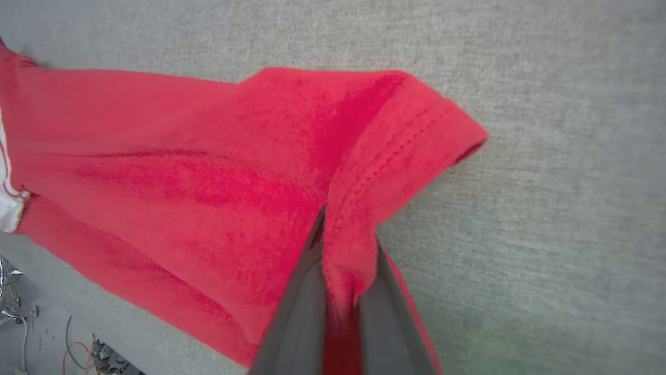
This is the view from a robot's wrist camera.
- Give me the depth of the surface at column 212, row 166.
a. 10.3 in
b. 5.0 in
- b
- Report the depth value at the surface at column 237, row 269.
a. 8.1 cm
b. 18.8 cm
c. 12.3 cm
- c
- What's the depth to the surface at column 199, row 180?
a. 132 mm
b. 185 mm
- a
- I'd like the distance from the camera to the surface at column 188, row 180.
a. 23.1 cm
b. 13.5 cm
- b
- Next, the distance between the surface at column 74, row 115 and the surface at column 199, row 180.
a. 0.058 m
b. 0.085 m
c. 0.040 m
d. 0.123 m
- d
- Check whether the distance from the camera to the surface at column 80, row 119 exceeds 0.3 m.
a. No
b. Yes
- a
